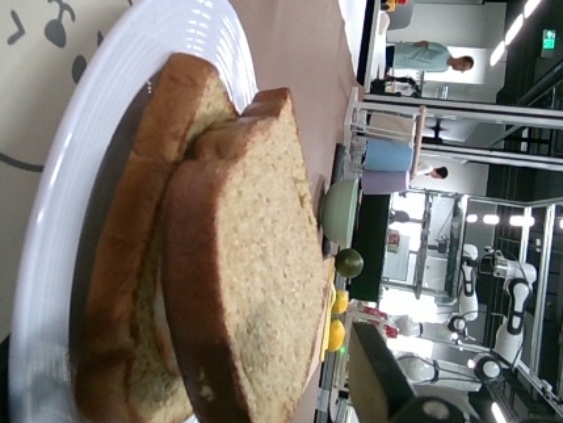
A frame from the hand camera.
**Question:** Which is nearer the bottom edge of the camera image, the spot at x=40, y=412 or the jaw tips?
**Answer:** The spot at x=40, y=412

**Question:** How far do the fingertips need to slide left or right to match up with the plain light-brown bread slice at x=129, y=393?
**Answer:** Left: 0.9 in

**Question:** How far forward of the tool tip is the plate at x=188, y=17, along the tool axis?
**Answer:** 1.6 in

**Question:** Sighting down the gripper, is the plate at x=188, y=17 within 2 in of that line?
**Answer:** No

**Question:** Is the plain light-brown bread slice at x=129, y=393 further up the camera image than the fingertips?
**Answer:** No

